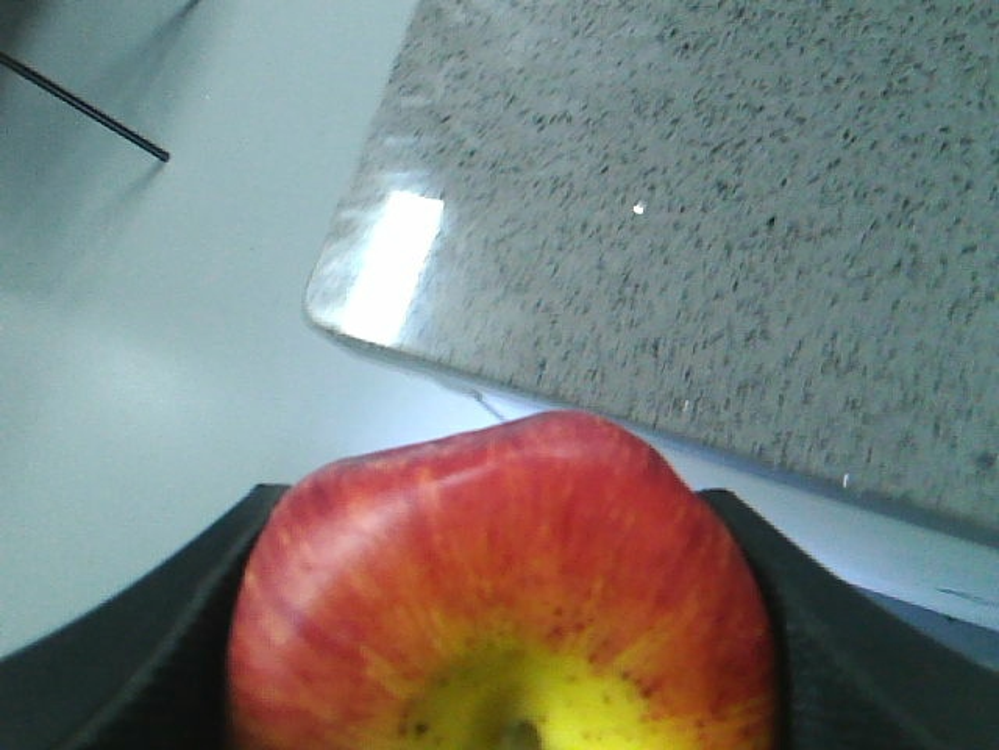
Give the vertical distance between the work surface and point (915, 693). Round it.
approximately 16 centimetres

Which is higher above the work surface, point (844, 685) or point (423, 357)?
point (844, 685)

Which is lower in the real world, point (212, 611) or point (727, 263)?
point (727, 263)

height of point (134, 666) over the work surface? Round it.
approximately 17 centimetres

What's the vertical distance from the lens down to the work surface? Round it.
approximately 24 centimetres

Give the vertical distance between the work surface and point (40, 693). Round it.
approximately 16 centimetres

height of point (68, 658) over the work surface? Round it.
approximately 16 centimetres

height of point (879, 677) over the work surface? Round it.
approximately 15 centimetres

